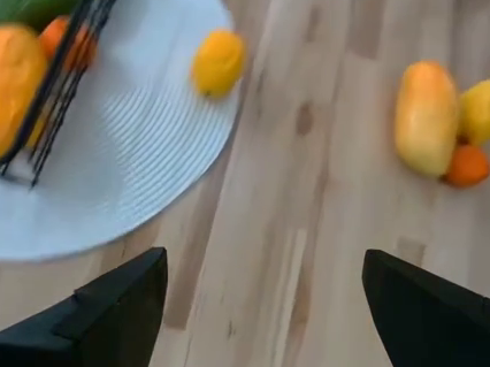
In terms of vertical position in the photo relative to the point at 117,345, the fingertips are further up.
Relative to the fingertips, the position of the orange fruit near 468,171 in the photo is higher.
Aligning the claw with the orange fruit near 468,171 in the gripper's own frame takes 21.8 centimeters right and 4.2 centimeters down.
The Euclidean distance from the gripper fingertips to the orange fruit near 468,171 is 34.3 centimeters.
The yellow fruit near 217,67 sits 26.0 centimeters from the gripper's fingertips.
